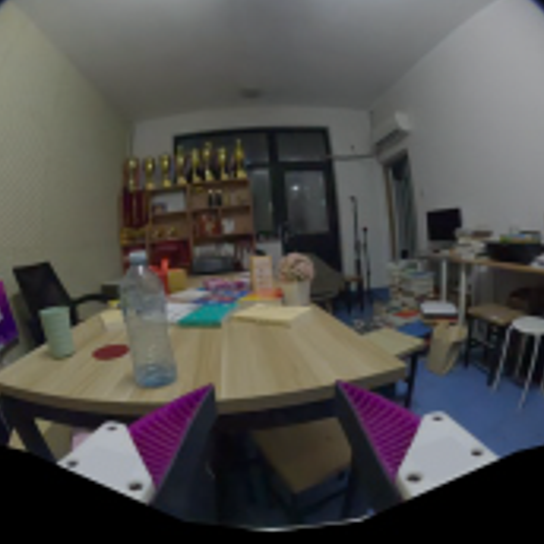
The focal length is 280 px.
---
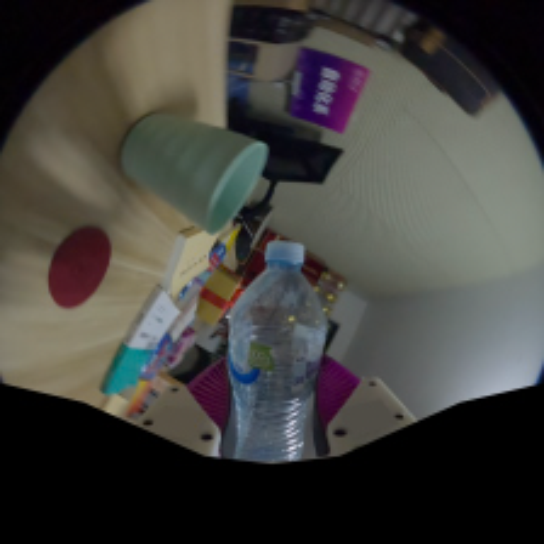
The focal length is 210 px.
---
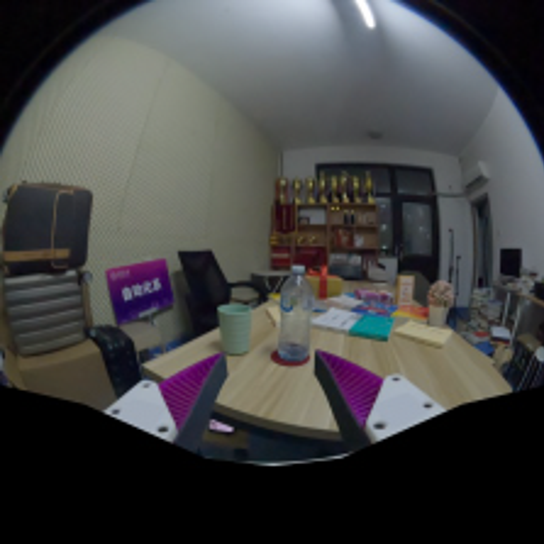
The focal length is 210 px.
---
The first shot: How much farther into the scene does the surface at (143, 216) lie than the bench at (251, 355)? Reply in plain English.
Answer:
Depth-wise, the surface at (143, 216) exceeds the bench at (251, 355) by 2.9m.
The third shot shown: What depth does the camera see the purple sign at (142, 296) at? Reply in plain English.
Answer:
In camera coordinates, the purple sign at (142, 296) has a depth of 1.5m.
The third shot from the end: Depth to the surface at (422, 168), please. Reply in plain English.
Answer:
The estimated depth of the surface at (422, 168) from the camera is 2.8m.
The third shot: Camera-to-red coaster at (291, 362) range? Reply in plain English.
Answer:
The red coaster at (291, 362) has a depth from the camera of 0.5m.
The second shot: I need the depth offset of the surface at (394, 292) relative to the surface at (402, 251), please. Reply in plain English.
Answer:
The camera's distance to the surface at (394, 292) is greater than its distance to the surface at (402, 251) by 0.9m.
